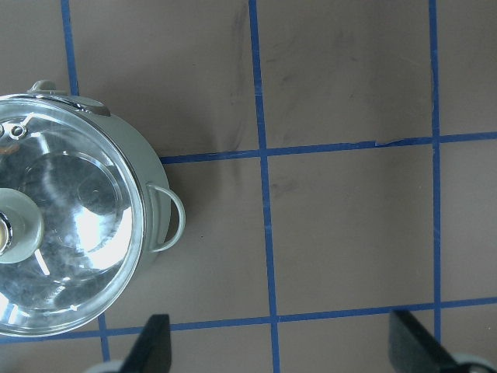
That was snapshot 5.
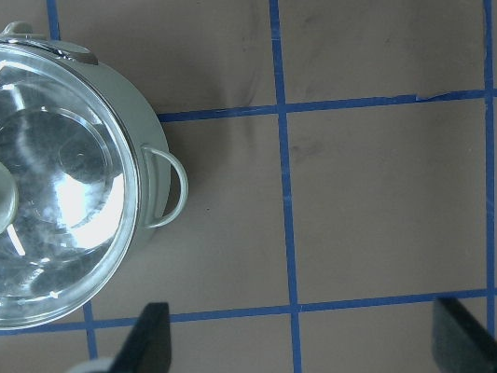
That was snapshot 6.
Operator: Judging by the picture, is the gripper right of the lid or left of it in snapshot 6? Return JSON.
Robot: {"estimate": "right"}
